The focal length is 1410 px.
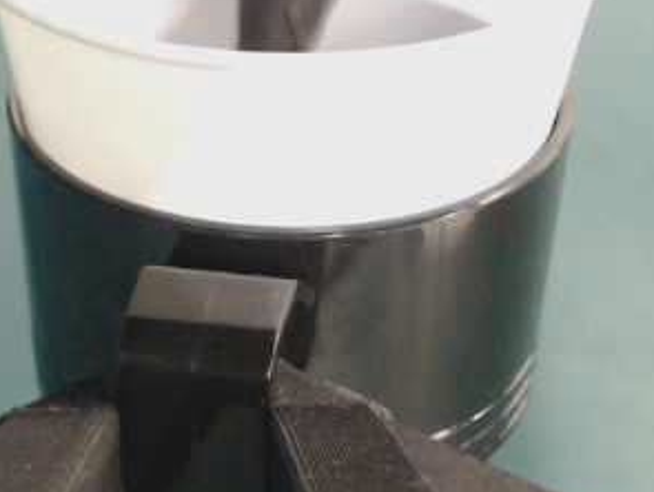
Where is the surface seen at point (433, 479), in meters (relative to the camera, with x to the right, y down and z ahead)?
(0.008, 0.018, 0.106)

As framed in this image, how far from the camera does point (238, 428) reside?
0.457ft

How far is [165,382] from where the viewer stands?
0.448ft

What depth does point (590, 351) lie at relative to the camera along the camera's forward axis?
341mm

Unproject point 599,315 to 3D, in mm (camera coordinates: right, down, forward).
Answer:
(66, 17, 347)

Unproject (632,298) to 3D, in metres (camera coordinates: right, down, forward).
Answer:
(0.075, 0.013, 0.352)

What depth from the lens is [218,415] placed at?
13.9cm

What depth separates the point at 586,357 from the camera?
339 mm

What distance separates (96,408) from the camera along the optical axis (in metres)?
0.131

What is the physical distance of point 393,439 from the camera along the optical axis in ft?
0.386

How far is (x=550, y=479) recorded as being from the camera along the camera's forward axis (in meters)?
0.317

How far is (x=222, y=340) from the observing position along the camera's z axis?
0.137 metres
